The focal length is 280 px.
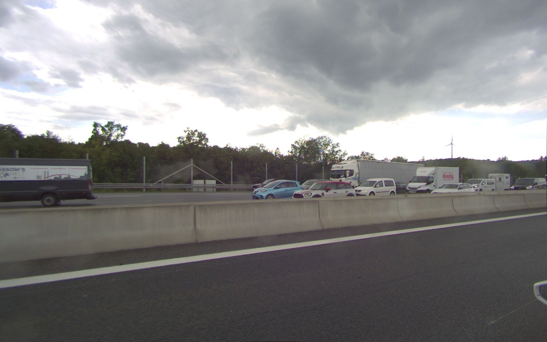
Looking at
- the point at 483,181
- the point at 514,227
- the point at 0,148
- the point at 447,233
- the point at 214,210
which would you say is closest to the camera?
the point at 214,210

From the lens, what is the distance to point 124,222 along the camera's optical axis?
5.51m

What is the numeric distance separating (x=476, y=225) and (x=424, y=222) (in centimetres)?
164

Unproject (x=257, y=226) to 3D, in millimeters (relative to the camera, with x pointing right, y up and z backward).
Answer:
(-434, -1251, -6815)

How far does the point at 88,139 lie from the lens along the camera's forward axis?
69.7 meters

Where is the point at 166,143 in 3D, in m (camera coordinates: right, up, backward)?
(-25.40, 6.63, -65.48)

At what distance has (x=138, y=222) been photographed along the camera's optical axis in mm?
5639

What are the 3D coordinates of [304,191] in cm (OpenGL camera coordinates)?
(168, -104, -1655)

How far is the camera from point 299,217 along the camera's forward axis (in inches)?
299

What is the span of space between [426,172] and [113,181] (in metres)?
32.8

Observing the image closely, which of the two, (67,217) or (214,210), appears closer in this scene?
(67,217)

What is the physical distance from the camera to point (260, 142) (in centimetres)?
7895

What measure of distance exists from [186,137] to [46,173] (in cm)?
5321

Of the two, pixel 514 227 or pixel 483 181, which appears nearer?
pixel 514 227

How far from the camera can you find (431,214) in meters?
10.5

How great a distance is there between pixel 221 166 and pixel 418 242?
65238 mm

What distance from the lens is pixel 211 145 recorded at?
247 ft

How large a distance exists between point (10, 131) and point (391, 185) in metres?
76.3

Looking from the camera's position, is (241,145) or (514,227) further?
(241,145)

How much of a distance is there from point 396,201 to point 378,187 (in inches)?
611

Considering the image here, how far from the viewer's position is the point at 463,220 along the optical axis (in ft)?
31.2

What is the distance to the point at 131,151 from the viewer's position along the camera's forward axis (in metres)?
67.0

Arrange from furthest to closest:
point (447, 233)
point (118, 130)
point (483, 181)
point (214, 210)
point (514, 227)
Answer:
point (118, 130) > point (483, 181) > point (514, 227) > point (447, 233) > point (214, 210)
